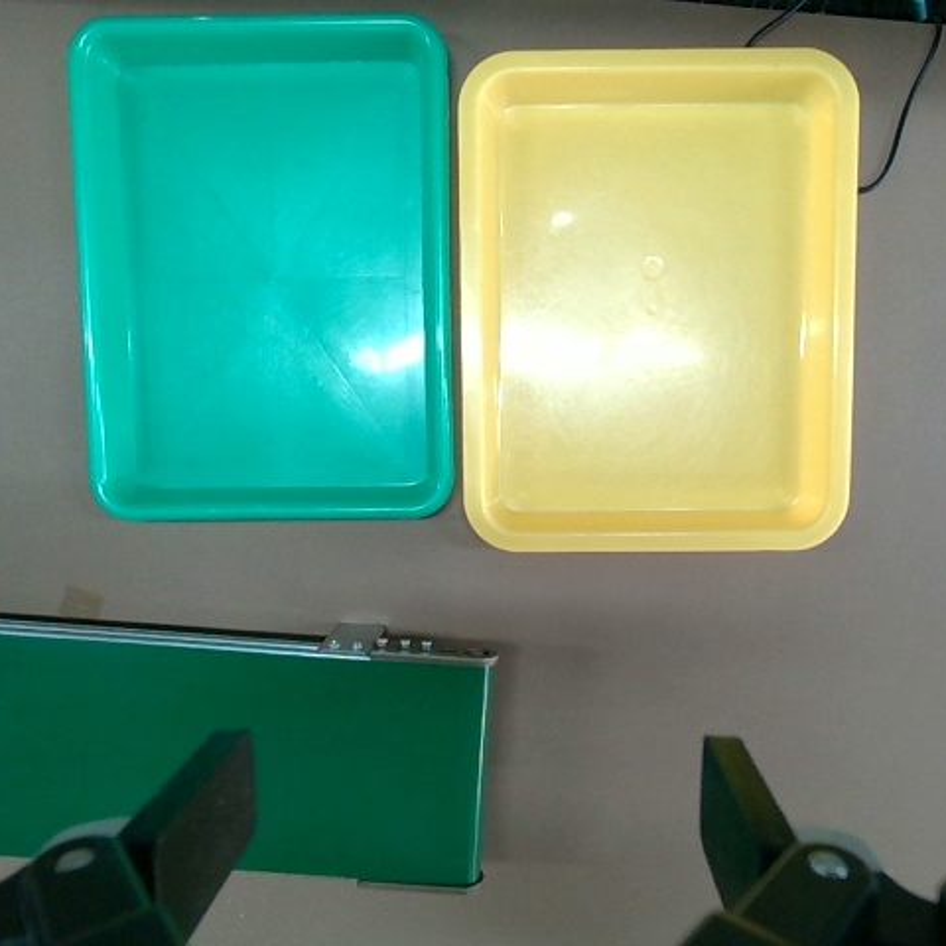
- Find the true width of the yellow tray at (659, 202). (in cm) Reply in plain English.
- The real width of the yellow tray at (659, 202) is roughly 26.4 centimetres.
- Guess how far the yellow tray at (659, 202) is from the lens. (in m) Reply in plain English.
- Along the camera's viewing axis, the yellow tray at (659, 202) is 0.532 metres out.
